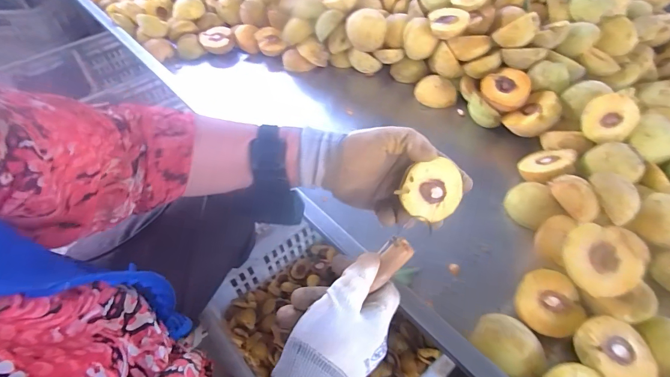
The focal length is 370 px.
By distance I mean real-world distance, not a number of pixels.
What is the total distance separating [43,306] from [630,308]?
1.638 feet

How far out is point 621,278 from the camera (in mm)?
376

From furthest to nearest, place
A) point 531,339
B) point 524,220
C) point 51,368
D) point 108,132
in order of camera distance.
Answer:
point 524,220, point 531,339, point 108,132, point 51,368

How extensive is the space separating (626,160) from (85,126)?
59.3cm

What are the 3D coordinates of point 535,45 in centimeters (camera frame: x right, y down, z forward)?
(32.3, -23.1, 59.7)

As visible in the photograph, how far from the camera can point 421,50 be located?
2.178ft

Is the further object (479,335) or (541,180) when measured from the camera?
(541,180)

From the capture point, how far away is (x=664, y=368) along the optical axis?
36.1 centimetres

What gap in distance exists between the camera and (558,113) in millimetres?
551

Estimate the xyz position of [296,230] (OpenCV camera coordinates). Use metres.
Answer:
(-0.071, 0.077, 0.680)

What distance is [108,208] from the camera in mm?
338

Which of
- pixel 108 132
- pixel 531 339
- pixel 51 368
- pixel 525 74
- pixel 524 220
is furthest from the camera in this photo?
pixel 525 74

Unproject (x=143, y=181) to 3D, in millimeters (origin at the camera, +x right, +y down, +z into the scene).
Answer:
(-184, -7, 355)

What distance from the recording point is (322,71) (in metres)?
0.753

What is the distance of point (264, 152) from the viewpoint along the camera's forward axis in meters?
0.373

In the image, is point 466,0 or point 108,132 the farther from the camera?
point 466,0

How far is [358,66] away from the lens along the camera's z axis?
0.721m

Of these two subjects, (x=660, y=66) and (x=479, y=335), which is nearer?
(x=479, y=335)

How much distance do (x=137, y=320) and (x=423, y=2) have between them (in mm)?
682

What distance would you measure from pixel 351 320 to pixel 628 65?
2.073ft

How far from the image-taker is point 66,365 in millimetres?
218

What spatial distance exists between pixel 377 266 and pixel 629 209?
32.7cm

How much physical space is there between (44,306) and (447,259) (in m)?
0.400
